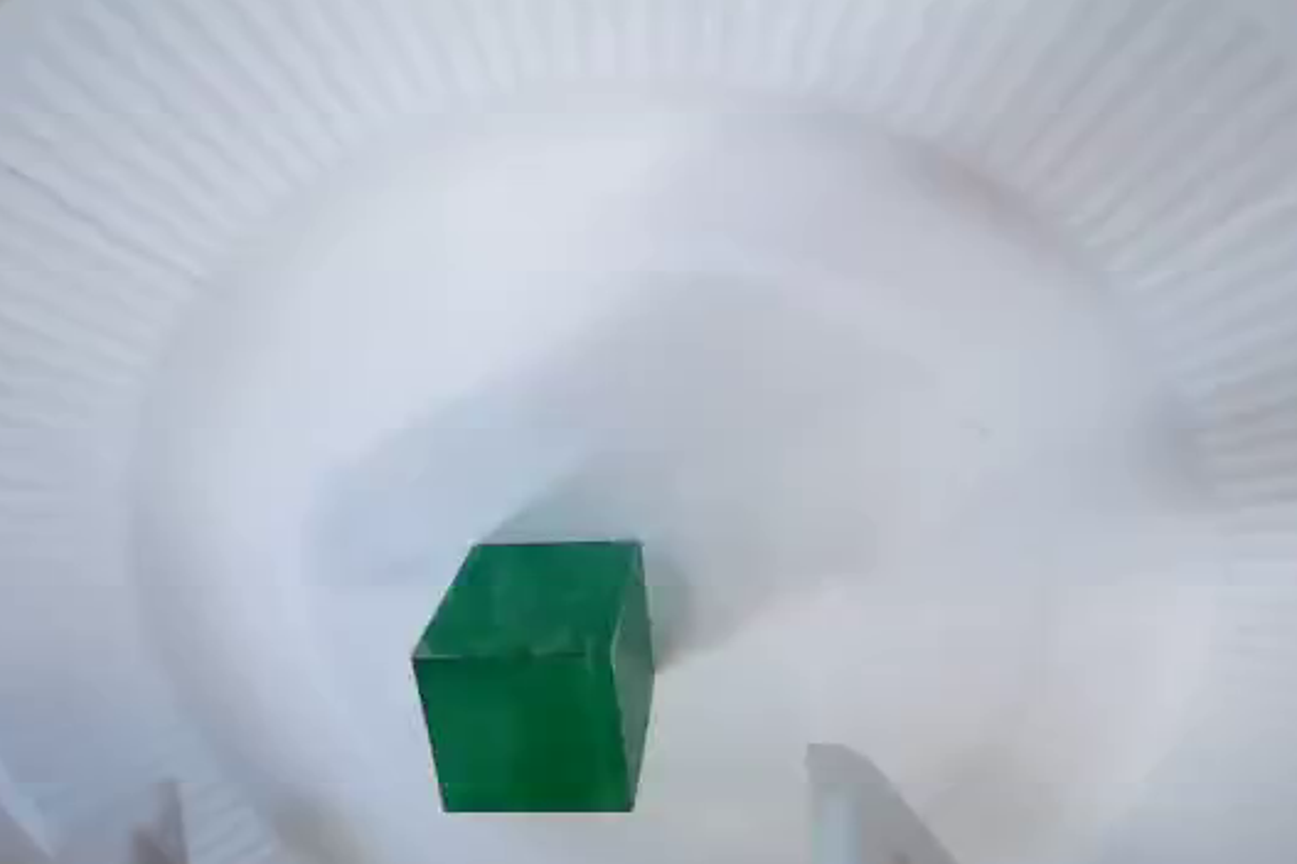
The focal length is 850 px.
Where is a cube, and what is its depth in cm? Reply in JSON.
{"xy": [535, 646], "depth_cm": 9.2}
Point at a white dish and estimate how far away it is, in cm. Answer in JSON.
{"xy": [409, 30], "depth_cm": 8.7}
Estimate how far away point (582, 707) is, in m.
0.092
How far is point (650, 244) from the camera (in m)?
0.097
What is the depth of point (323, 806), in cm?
12.8
